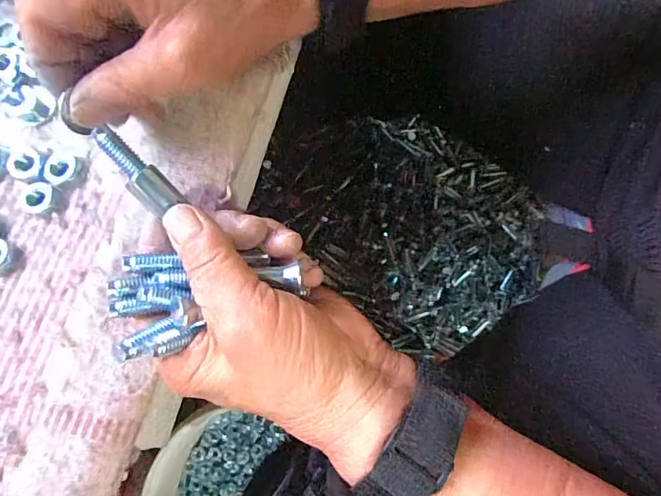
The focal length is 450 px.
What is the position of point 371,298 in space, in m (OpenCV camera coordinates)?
(0.059, 0.070, 0.631)

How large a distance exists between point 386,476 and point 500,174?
24.55 inches

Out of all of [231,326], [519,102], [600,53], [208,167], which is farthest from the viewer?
[519,102]

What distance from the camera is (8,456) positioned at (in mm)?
192

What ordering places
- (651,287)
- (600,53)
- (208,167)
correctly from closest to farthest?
(208,167) < (651,287) < (600,53)

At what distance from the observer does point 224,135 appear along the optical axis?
23.7 centimetres

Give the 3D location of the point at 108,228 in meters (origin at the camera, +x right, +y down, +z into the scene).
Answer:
(-0.105, -0.010, 0.222)

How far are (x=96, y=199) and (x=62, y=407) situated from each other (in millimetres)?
97

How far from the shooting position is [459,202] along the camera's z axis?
2.196ft

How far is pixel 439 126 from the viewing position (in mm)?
712

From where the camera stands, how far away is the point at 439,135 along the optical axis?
71.7 centimetres

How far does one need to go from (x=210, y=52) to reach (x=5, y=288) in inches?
5.78

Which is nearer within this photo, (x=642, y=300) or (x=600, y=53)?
(x=642, y=300)

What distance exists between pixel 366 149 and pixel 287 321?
585mm

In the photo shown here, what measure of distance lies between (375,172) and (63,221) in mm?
468

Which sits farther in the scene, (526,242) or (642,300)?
(526,242)

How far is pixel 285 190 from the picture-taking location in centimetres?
70.2

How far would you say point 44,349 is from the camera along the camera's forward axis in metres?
0.20

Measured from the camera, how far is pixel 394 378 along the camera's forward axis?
0.19 meters

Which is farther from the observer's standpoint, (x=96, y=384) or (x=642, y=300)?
(x=642, y=300)

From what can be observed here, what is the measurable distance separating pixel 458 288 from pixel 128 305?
1.678 feet

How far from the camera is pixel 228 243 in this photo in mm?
176

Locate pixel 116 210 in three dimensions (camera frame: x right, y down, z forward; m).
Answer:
(-0.103, -0.018, 0.225)
